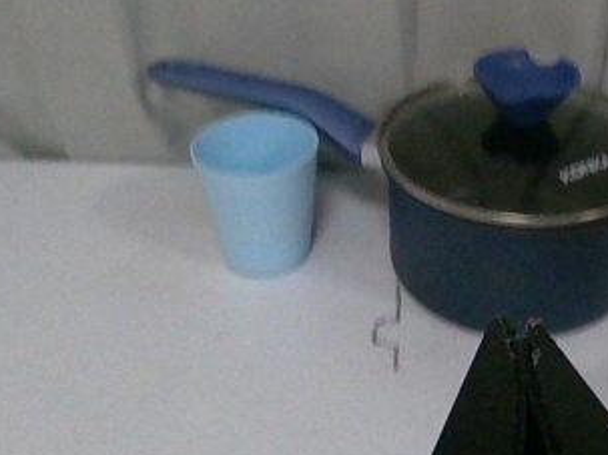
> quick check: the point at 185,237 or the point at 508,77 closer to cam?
I'd say the point at 508,77.
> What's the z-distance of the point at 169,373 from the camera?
Its depth is about 46.5 centimeters.
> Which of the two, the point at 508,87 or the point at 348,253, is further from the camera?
The point at 348,253, it's more distant.
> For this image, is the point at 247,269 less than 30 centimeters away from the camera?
no
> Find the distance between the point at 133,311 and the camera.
It's 50.9 centimeters away.
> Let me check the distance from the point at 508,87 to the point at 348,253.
The distance is about 16.6 centimeters.
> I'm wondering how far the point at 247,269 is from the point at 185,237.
Roughly 6.3 centimeters in a straight line.
